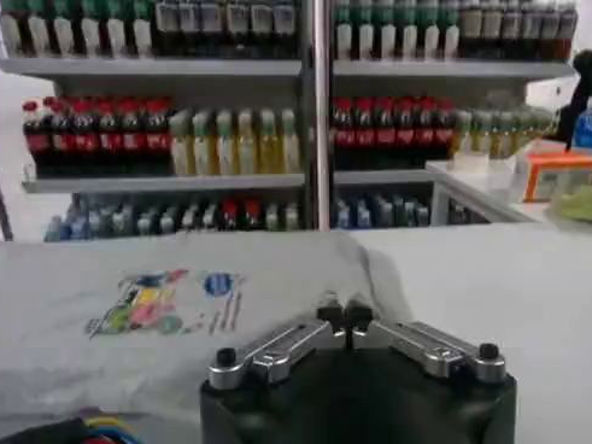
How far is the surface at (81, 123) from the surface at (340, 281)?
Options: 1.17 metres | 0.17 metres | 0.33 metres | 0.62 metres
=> 1.17 metres
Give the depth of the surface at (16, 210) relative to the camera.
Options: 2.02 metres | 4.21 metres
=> 2.02 metres
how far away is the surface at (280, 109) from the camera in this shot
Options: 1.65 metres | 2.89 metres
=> 1.65 metres
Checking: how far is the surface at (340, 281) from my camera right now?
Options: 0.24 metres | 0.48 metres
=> 0.48 metres
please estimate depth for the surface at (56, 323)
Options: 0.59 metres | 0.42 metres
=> 0.42 metres
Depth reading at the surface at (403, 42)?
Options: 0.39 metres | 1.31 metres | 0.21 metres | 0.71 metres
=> 1.31 metres
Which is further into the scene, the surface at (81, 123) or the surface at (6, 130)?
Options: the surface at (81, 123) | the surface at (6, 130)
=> the surface at (6, 130)
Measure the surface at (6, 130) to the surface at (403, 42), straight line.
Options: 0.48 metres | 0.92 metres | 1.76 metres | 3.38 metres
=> 1.76 metres
